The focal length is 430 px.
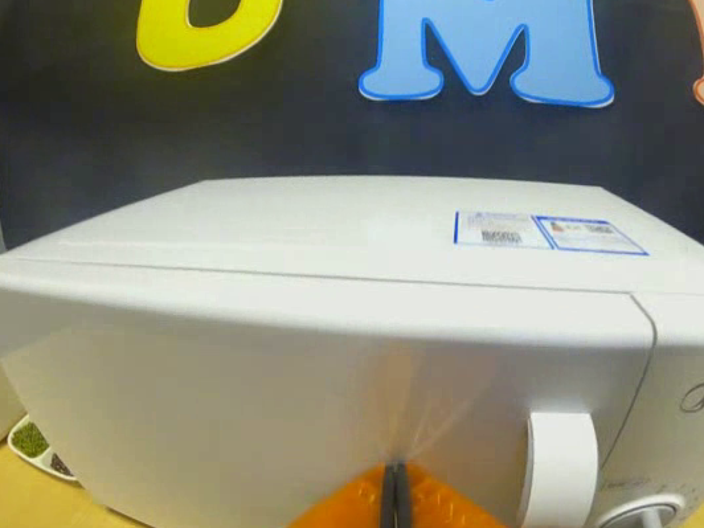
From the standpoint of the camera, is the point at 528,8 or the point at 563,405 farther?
the point at 528,8

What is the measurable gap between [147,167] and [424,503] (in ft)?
2.29

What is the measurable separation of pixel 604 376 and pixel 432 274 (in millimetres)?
65

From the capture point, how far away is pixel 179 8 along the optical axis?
1.817 feet

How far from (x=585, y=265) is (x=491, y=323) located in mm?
62

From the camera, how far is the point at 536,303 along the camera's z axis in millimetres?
114

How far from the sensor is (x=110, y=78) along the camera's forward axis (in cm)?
60.5

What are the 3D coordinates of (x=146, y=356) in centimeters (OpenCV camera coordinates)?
(-7.5, 3.6, 14.2)

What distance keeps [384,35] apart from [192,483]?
1.962 ft

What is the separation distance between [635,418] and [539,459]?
38 millimetres

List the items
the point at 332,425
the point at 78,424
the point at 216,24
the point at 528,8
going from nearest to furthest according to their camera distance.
the point at 332,425, the point at 78,424, the point at 528,8, the point at 216,24

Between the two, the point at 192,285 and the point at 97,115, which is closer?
the point at 192,285

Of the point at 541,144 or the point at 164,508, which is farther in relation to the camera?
the point at 541,144

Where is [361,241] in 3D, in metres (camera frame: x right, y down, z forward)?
(0.004, -0.010, 0.174)

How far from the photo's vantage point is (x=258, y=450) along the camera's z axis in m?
0.15

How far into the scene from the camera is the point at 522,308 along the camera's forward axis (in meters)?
0.11

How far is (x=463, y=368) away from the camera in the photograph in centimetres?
11.2

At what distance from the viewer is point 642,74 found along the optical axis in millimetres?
432

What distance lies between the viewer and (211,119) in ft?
1.98

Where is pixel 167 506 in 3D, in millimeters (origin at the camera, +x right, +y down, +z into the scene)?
(-117, 162, 205)

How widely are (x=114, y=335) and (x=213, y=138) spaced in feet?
1.79

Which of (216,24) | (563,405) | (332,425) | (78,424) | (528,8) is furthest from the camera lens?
(216,24)

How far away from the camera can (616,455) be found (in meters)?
0.11
